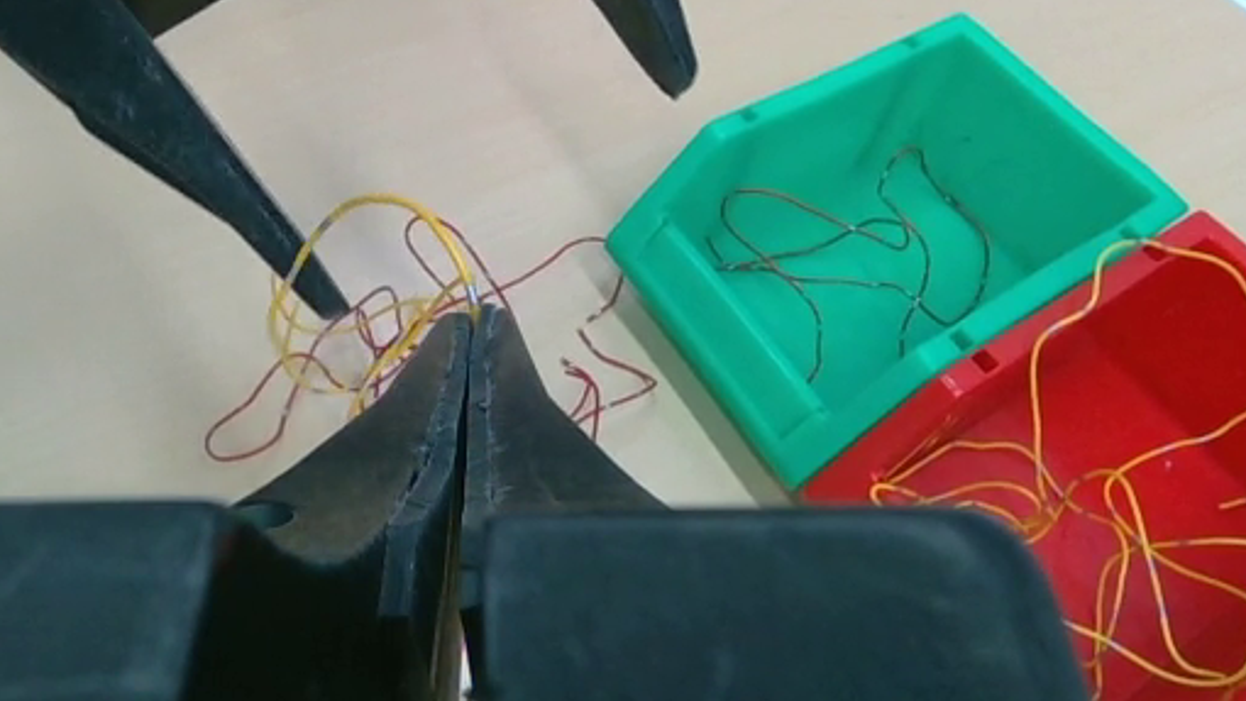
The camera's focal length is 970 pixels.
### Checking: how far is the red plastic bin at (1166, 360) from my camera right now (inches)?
14.8

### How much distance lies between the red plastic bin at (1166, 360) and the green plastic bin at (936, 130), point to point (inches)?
5.1

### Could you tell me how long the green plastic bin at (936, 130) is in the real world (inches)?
7.3

